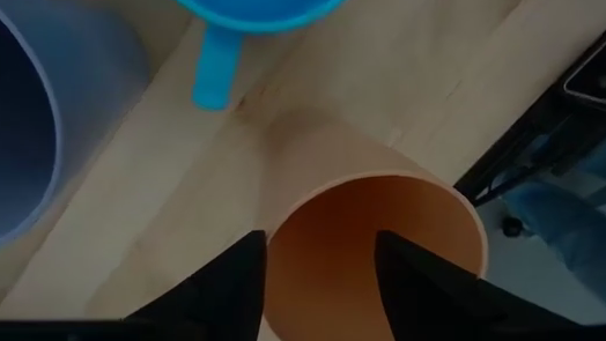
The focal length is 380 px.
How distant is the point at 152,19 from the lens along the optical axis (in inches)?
7.97

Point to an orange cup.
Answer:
[325, 262]

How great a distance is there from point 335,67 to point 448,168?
109 mm

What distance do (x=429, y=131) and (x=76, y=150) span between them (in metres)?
0.21

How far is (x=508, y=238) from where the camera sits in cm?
141.3

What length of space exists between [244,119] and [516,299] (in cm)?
18.9

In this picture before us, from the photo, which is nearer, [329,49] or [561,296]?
[329,49]

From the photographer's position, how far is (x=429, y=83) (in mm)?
242

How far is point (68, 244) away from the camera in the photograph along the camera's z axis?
0.24m

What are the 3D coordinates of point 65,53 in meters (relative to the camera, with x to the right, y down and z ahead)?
(-0.066, -0.032, 0.102)

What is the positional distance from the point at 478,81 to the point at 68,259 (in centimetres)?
29.8

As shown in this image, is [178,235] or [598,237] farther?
[598,237]

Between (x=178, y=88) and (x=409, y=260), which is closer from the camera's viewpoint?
(x=409, y=260)

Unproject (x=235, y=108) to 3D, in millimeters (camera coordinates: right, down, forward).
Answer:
(-41, -38, 228)

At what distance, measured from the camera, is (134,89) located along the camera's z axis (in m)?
0.18

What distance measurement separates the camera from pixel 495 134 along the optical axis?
0.26 meters

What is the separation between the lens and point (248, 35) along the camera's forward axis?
8.42 inches

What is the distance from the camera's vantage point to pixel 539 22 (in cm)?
23.9
